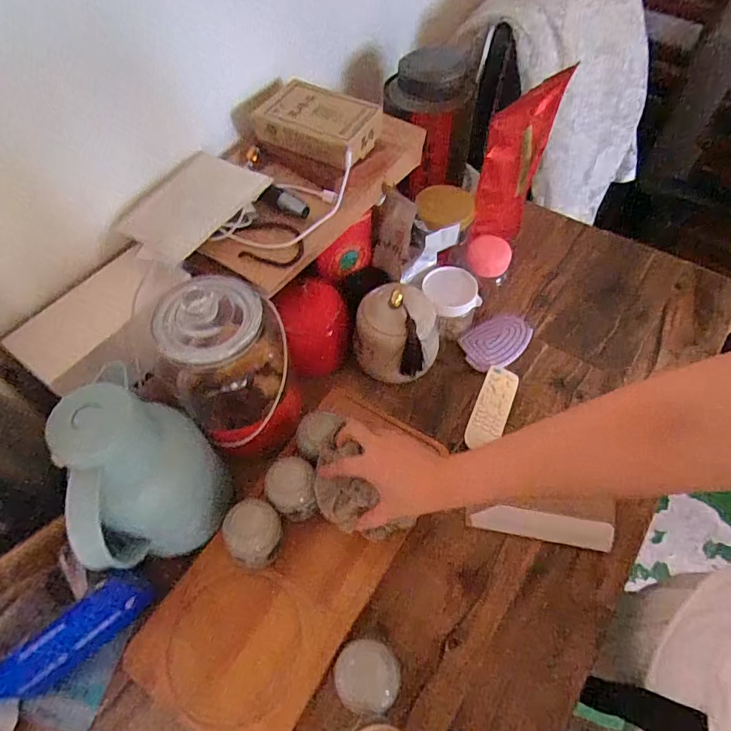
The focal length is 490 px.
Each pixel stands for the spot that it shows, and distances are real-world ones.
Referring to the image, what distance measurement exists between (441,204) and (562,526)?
1.671 feet

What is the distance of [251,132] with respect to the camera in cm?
66.5

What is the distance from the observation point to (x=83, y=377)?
1.734 ft

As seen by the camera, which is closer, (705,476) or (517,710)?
(705,476)

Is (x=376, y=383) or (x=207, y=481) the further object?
(x=376, y=383)

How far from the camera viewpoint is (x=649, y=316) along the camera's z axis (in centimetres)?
78.3

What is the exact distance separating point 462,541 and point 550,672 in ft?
0.525

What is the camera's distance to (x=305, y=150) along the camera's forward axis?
628 millimetres

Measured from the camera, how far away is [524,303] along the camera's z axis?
2.604 feet

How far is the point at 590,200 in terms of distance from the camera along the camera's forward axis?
1.139 meters

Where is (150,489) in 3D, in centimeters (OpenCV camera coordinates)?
(-21.8, 12.6, 49.3)

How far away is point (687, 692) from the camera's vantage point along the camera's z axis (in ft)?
1.279

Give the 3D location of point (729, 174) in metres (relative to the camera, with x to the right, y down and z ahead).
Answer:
(0.907, -0.478, 1.212)

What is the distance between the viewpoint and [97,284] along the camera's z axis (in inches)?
22.65

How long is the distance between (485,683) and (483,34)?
101.1 centimetres

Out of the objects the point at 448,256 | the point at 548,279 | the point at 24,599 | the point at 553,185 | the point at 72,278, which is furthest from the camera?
the point at 553,185

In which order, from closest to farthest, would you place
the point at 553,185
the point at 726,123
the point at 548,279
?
the point at 548,279 < the point at 553,185 < the point at 726,123

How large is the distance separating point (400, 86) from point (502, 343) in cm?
43.6

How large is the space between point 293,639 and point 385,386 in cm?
34.1

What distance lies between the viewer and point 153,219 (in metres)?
0.580

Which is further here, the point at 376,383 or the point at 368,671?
the point at 376,383

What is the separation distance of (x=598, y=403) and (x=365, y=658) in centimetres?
33.5

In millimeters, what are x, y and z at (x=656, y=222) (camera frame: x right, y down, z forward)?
(733, -361, 1224)
